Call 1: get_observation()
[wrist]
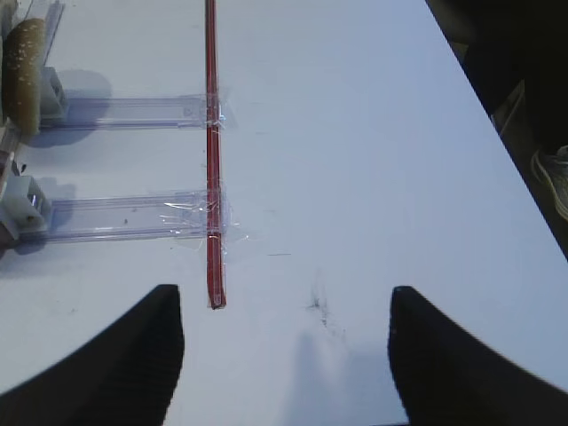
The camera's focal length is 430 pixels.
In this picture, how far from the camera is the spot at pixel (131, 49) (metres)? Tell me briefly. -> It's roughly 0.45 metres from the lens.
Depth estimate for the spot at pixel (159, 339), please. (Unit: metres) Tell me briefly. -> The depth is 0.10 metres.
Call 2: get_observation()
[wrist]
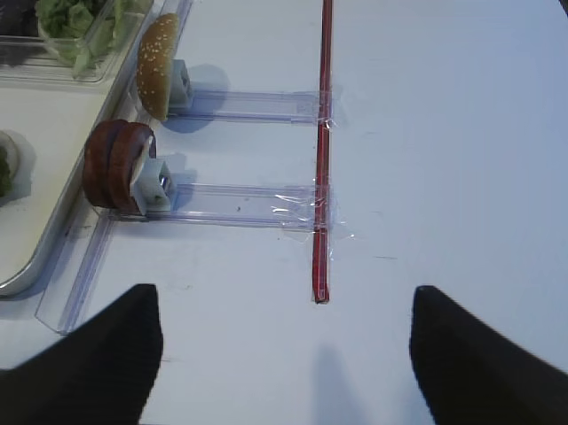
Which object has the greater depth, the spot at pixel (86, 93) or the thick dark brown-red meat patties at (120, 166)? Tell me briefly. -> Farther: the spot at pixel (86, 93)
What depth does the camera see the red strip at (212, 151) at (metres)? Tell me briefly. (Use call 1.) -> Depth: 0.38 metres.
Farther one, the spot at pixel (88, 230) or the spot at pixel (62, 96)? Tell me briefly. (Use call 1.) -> It would be the spot at pixel (62, 96).
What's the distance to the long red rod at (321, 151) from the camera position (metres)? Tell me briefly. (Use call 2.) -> About 0.38 metres from the camera.
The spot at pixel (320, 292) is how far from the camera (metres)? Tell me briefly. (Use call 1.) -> Around 0.31 metres.
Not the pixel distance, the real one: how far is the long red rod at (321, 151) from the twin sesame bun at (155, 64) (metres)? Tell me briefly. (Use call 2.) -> Roughly 0.15 metres in a straight line.
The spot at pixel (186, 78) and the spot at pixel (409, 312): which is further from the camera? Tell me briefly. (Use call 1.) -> Farther: the spot at pixel (186, 78)
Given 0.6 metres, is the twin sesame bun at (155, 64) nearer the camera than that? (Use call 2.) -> Yes
